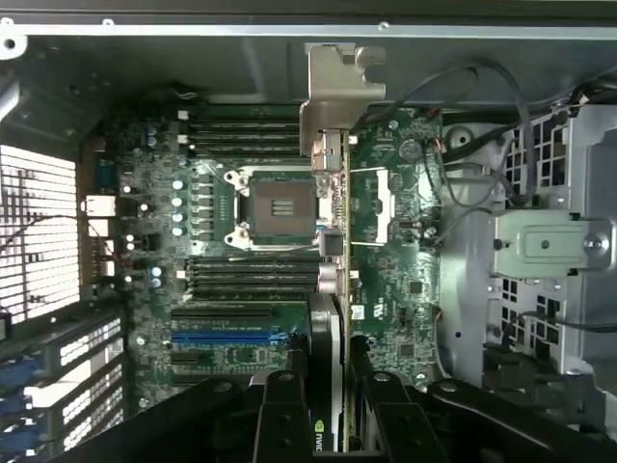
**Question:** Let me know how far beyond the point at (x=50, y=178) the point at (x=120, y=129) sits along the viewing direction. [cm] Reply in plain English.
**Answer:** It's 6.4 centimetres deeper.

